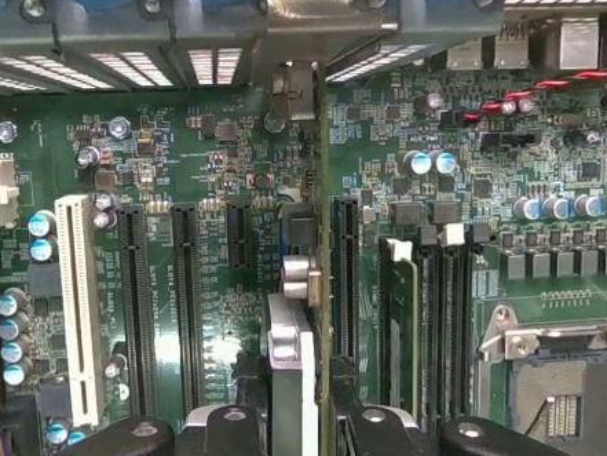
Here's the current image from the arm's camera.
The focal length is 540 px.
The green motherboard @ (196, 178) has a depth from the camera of 20.6 cm.
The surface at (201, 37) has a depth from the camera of 9.7 cm.
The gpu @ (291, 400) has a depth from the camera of 14.2 cm.
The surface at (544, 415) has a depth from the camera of 24.4 cm.
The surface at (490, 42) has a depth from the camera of 19.9 cm.
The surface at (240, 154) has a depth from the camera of 20.7 cm.
